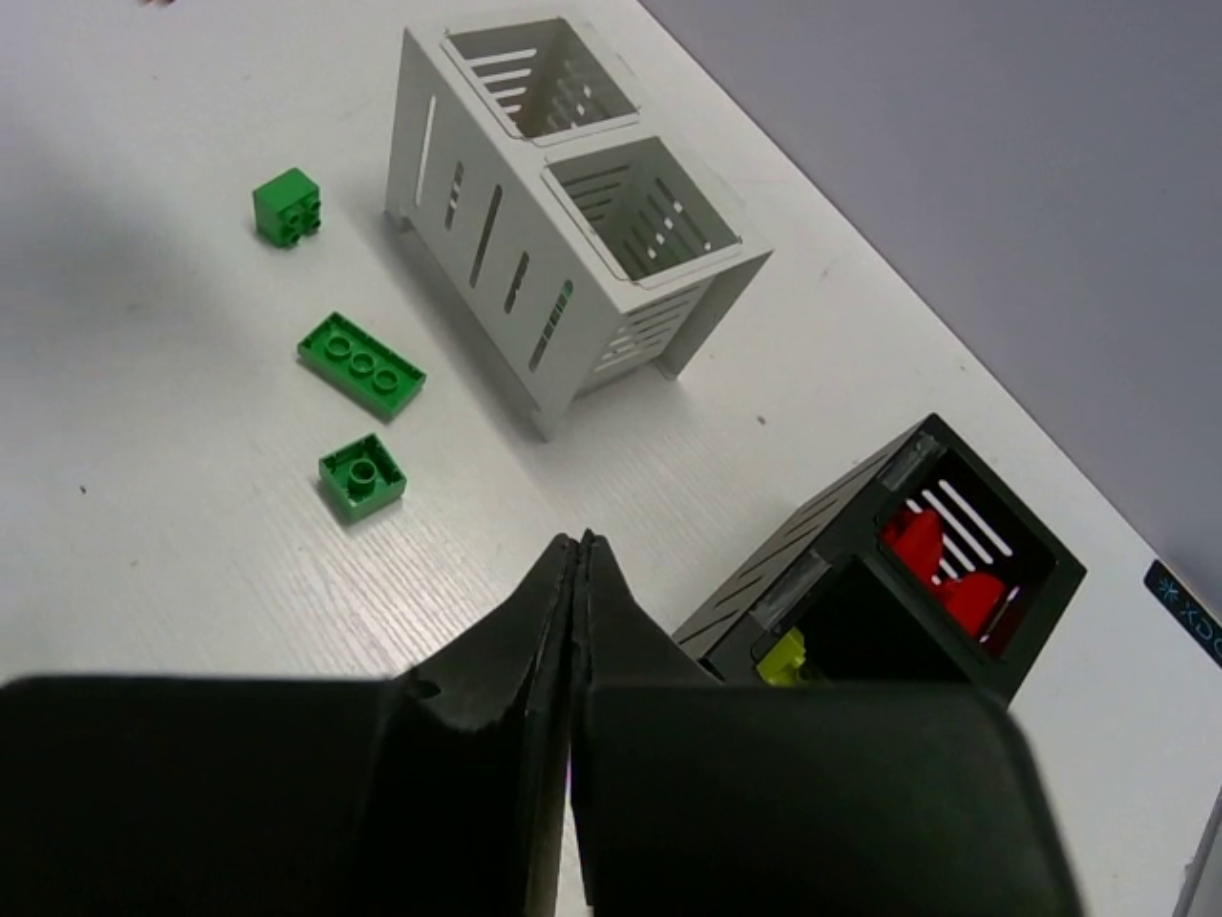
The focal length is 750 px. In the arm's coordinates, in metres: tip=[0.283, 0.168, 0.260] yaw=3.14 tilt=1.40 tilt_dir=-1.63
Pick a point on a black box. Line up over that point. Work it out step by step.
Black box: pixel (825, 581)
Going straight down, the gripper lands at: (428, 739)
Offset right in the picture ≈ 0.139 m
Offset up in the picture ≈ 0.051 m
Picture right, in the arm's axes = (cos(yaw), sin(yaw)) = (cos(3.14), sin(3.14)) = (-1.000, 0.002)
Picture up, in the arm's axes = (-sin(yaw), cos(yaw)) = (-0.002, -1.000)
Move = offset right · picture right + offset up · picture up = 0.139 · (-1.000, 0.002) + 0.051 · (-0.002, -1.000) = (-0.139, -0.051) m
New position = tip + move = (0.283, 0.168) + (-0.139, -0.051) = (0.144, 0.117) m
Length of the move = √((-0.139)² + (-0.051)²) = 0.148 m
Lined up before moving (within 0.02 m)? 0.148 ≥ 0.02, so no
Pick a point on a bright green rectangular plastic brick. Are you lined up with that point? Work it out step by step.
Bright green rectangular plastic brick: pixel (363, 367)
Going straight down, the gripper lands at: (428, 739)
Offset right in the picture ≈ -0.062 m
Offset up in the picture ≈ 0.193 m
Picture right, in the arm's axes = (cos(yaw), sin(yaw)) = (cos(3.14), sin(3.14)) = (-1.000, 0.002)
Picture up, in the arm's axes = (-sin(yaw), cos(yaw)) = (-0.002, -1.000)
Move = offset right · picture right + offset up · picture up = -0.062 · (-1.000, 0.002) + 0.193 · (-0.002, -1.000) = (0.062, -0.193) m
New position = tip + move = (0.283, 0.168) + (0.062, -0.193) = (0.345, -0.025) m
Length of the move = √(0.062² + (-0.193)²) = 0.203 m
Lined up (within 0.02 m)? 0.203 ≥ 0.02, so no
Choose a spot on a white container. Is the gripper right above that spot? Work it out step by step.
White container: pixel (596, 249)
Going straight down, the gripper lands at: (428, 739)
Offset right in the picture ≈ 0.035 m
Offset up in the picture ≈ 0.197 m
Picture right, in the arm's axes = (cos(yaw), sin(yaw)) = (cos(3.14), sin(3.14)) = (-1.000, 0.002)
Picture up, in the arm's axes = (-sin(yaw), cos(yaw)) = (-0.002, -1.000)
Move = offset right · picture right + offset up · picture up = 0.035 · (-1.000, 0.002) + 0.197 · (-0.002, -1.000) = (-0.035, -0.197) m
New position = tip + move = (0.283, 0.168) + (-0.035, -0.197) = (0.248, -0.029) m
Length of the move = √((-0.035)² + (-0.197)²) = 0.200 m
Lined up (within 0.02 m)? 0.200 ≥ 0.02, so no
